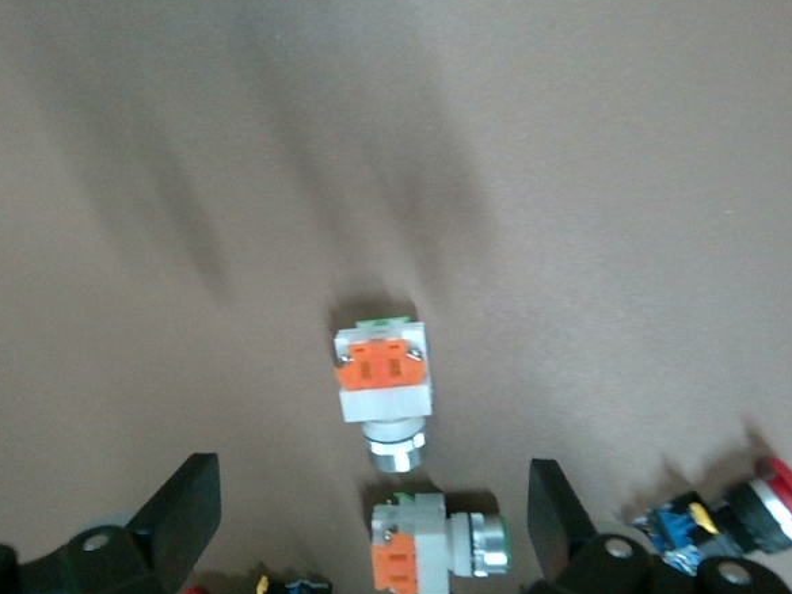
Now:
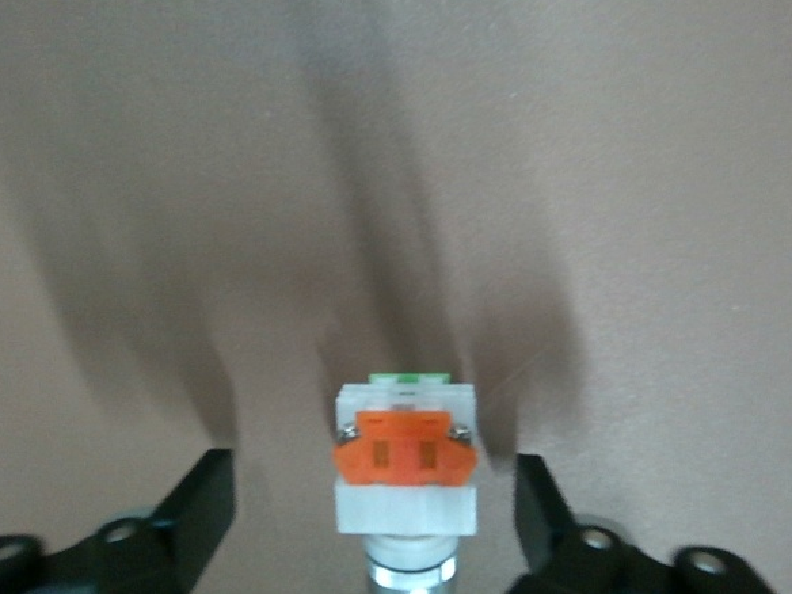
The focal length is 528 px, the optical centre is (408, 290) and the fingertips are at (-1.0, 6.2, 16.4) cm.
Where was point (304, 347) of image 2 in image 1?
[308, 301]
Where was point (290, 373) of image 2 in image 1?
[301, 313]
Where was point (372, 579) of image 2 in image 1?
[370, 450]
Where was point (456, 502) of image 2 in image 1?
[416, 396]
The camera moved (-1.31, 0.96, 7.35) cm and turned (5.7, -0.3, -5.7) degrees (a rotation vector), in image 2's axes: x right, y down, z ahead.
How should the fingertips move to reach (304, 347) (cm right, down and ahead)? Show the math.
Match in image 1: (308, 301)
Lens distortion: small
Corrected for the turn = (308, 301) rotated by (-5.7, 0.3, 5.7) degrees = (307, 344)
Disparity in x = 307 - 304 = 3 px, too small to triangulate
Depth: about 15.8 cm
Right of the camera = (x - centre x) * depth / focal length = (304 - 408) * 15.8 / 528 = -3.1 cm
Down from the camera = (y - centre y) * depth / focal length = (347 - 290) * 15.8 / 528 = 1.7 cm
From the fingertips = (right, down, depth) - fingertips = (-3.1, 1.7, 15.8) - (-1.0, 6.2, 16.4) = (-2.1, -4.5, -0.6) cm
Between the fingers? no
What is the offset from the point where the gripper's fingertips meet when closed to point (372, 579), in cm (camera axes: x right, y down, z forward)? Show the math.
Match in image 1: (370, 450)
Lens distortion: small
Corrected for the turn = (370, 450) rotated by (-5.7, 0.3, 5.7) degrees = (353, 504)
Disparity in y = 504 - 579 = -75 px
Pixels from centre = 504 - 290 = 214 px
Depth = (focal length * move down - pixels from centre * move ahead) / disparity = (528 * 0.96 - 214 * 7.35) / (-75) = (506.88 - 1572.9) / (-75) = -1066.02 / (-75) = 14.2 cm
Right of the camera = (x - centre x) * depth / focal length = (372 - 408) * 14.2 / 528 = -1.0 cm
Down from the camera = (y - centre y) * depth / focal length = (579 - 290) * 14.2 / 528 = 7.8 cm
From the fingertips = (right, down, depth) - fingertips = (-1.0, 7.8, 14.2) - (-1.0, 6.2, 16.4) = (0.0, 1.6, -2.2) cm
Between the fingers? maybe
